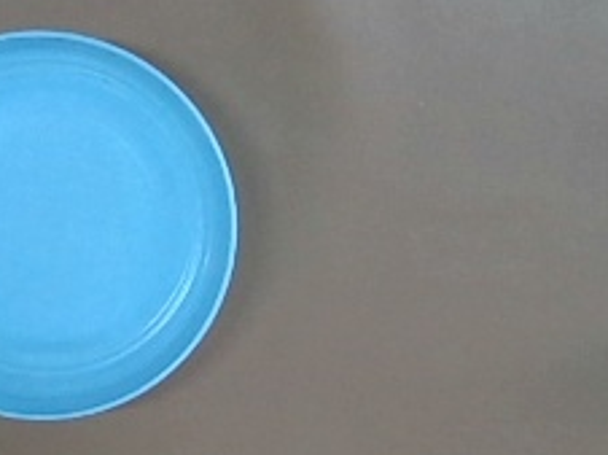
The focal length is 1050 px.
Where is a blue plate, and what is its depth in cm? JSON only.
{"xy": [36, 205], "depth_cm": 54.4}
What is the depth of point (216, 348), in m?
0.560
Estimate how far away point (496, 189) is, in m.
0.556
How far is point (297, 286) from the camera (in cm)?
55.8
